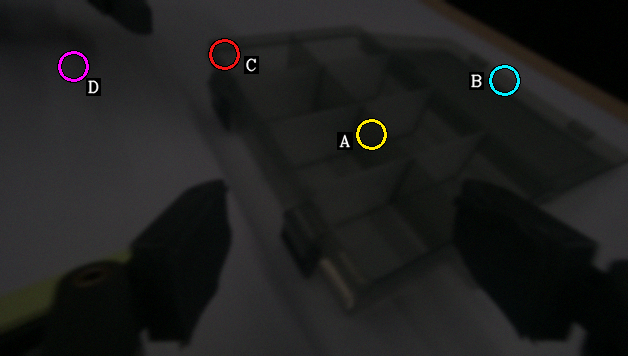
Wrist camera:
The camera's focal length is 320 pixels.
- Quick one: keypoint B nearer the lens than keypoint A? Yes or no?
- No
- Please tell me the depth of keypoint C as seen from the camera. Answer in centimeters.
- 23.1 centimeters
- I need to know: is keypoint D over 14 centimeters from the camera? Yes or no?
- Yes
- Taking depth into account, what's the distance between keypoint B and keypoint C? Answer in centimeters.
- 27.9 centimeters
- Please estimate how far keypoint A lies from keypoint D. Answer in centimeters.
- 23.8 centimeters
